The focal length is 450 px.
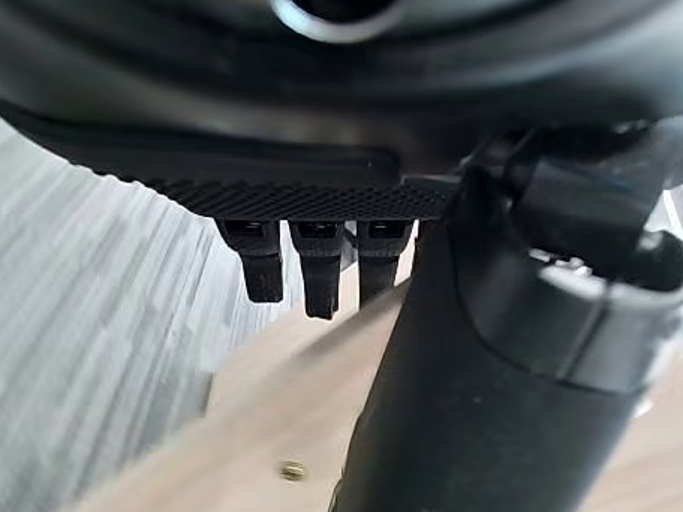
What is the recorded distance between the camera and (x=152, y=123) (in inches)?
2.53

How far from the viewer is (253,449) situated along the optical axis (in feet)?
0.39

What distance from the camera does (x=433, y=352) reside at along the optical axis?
0.192 feet

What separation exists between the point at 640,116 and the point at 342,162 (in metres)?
0.04

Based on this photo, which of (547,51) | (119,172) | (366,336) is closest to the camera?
(547,51)

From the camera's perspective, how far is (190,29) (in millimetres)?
50

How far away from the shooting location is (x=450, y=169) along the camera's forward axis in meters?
0.06

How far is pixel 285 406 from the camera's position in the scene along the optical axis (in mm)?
116

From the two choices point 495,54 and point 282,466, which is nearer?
point 495,54

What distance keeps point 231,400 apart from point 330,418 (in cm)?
2.8

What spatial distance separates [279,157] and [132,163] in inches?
0.90

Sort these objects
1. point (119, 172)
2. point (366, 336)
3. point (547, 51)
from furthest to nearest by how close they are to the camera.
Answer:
point (366, 336) > point (119, 172) > point (547, 51)

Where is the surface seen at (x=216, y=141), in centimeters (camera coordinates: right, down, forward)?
(-1.7, -1.5, 6.5)

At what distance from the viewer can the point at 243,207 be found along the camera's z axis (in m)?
0.10

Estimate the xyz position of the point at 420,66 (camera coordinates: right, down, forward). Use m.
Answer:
(0.008, -0.019, 0.049)

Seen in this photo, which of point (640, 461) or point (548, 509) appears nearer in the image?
point (548, 509)

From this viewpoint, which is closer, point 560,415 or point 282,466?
point 560,415

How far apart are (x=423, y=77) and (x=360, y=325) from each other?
2.74 inches

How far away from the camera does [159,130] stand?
6.5 cm

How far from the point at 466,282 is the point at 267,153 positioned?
0.03m

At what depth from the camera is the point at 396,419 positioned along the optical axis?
63 millimetres

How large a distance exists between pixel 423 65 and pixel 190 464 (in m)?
0.12

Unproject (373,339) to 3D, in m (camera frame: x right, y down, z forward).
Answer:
(0.008, 0.020, 0.108)
